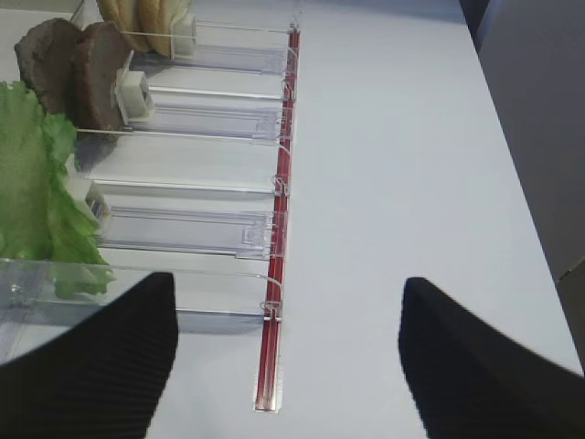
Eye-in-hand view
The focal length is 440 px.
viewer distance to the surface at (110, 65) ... 34.9 cm
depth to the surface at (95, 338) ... 8.2 cm
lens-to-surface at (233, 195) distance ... 35.6 cm
